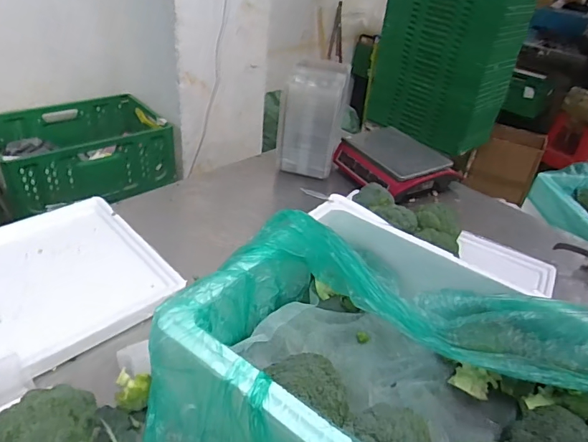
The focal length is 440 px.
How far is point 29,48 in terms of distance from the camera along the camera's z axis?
1.567 metres

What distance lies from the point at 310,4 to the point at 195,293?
2.284 m

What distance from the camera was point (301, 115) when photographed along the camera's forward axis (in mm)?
1292

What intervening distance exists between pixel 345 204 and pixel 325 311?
19.2 cm

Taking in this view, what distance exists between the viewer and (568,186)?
1.511 m

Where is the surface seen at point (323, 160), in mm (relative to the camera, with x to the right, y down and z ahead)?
(89, -181, 1321)

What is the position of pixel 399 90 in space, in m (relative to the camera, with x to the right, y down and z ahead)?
(0.535, -0.659, 2.240)

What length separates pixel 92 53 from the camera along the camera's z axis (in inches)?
64.94

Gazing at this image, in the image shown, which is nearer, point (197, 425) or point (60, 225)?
point (197, 425)

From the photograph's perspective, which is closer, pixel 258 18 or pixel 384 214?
pixel 384 214

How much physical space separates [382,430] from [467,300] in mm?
220

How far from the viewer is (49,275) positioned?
901 millimetres

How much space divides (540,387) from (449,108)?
1.706m

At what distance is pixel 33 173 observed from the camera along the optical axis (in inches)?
55.74

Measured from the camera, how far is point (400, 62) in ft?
7.123

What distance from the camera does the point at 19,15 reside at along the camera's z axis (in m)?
1.516

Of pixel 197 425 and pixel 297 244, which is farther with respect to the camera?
pixel 297 244

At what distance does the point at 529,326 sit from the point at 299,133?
2.917 ft

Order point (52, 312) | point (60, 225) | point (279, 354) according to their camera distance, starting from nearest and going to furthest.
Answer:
point (279, 354) → point (52, 312) → point (60, 225)

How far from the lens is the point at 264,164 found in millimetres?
1409

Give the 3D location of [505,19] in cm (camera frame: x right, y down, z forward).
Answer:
(87.2, -83.4, 182.8)

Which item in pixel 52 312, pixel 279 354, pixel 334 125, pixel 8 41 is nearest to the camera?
pixel 279 354

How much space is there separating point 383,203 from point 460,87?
1.226m
